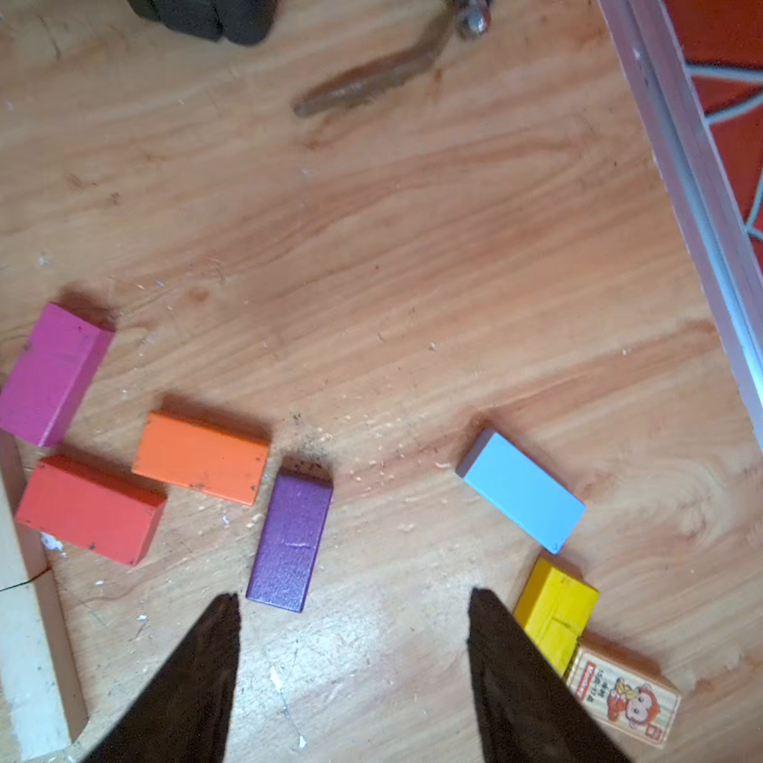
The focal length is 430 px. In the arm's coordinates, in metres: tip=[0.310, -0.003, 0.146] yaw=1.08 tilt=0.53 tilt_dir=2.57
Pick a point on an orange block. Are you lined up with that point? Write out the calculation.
Orange block: at (189, 454)
Going straight down, the gripper lands at: (348, 491)
Gap right in the picture ≈ -0.079 m
Gap up in the picture ≈ 0.020 m
Picture right, in the arm's axes = (cos(yaw), sin(yaw)) = (cos(1.08), sin(1.08)) = (0.471, 0.882)
Picture up, in the arm's axes = (-sin(yaw), cos(yaw)) = (-0.882, 0.471)
Move = gap right · picture right + gap up · picture up = -0.079 · (0.471, 0.882) + 0.020 · (-0.882, 0.471) = (-0.055, -0.060) m
New position = tip + move = (0.310, -0.003) + (-0.055, -0.060) = (0.255, -0.063) m
Length of the move = √((-0.055)² + (-0.060)²) = 0.081 m
Lined up (within 0.02 m)? 0.081 ≥ 0.02, so no
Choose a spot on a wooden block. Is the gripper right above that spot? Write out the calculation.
Wooden block: at (79, 504)
Going straight down, the gripper lands at: (348, 491)
Gap right in the picture ≈ -0.131 m
Gap up in the picture ≈ -0.002 m
Picture right, in the arm's axes = (cos(yaw), sin(yaw)) = (cos(1.08), sin(1.08)) = (0.471, 0.882)
Picture up, in the arm's axes = (-sin(yaw), cos(yaw)) = (-0.882, 0.471)
Move = gap right · picture right + gap up · picture up = -0.131 · (0.471, 0.882) + (-0.002) · (-0.882, 0.471) = (-0.060, -0.116) m
New position = tip + move = (0.310, -0.003) + (-0.060, -0.116) = (0.250, -0.119) m
Length of the move = √((-0.060)² + (-0.116)²) = 0.131 m
Lined up (within 0.02 m)? 0.131 ≥ 0.02, so no
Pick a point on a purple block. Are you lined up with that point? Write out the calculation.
Purple block: at (32, 411)
Going straight down, the gripper lands at: (348, 491)
Gap right in the picture ≈ -0.153 m
Gap up in the picture ≈ 0.040 m
Picture right, in the arm's axes = (cos(yaw), sin(yaw)) = (cos(1.08), sin(1.08)) = (0.471, 0.882)
Picture up, in the arm's axes = (-sin(yaw), cos(yaw)) = (-0.882, 0.471)
Move = gap right · picture right + gap up · picture up = -0.153 · (0.471, 0.882) + 0.040 · (-0.882, 0.471) = (-0.107, -0.116) m
New position = tip + move = (0.310, -0.003) + (-0.107, -0.116) = (0.203, -0.119) m
Length of the move = √((-0.107)² + (-0.116)²) = 0.158 m
Lined up (within 0.02 m)? 0.158 ≥ 0.02, so no
